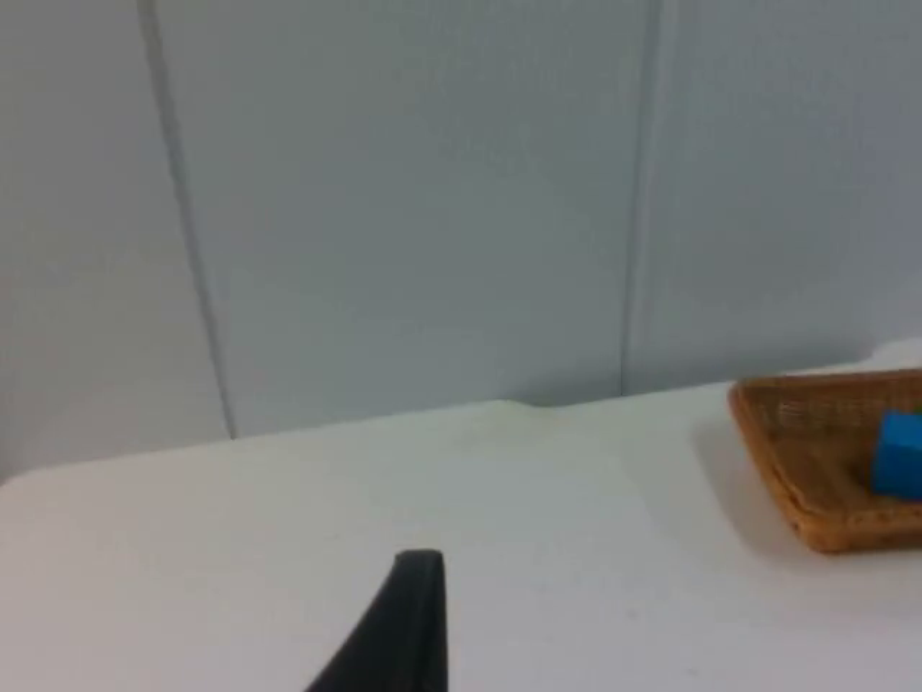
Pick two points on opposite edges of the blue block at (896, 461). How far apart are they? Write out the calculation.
True size ~ 6.8 cm
Edges: (896, 413), (896, 496)
Apparent size = 496 - 413 = 83 px
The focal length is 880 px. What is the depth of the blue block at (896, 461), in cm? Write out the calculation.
Depth = focal length * true size / apparent size = 880 * 6.8 / 83 = 72.1 cm
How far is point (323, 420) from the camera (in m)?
0.89
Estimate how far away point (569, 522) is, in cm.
73.0
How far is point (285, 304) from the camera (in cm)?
80.9
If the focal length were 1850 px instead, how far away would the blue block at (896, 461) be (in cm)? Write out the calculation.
Depth = focal length * true size / apparent size = 1850 * 6.8 / 83 = 151.6 cm
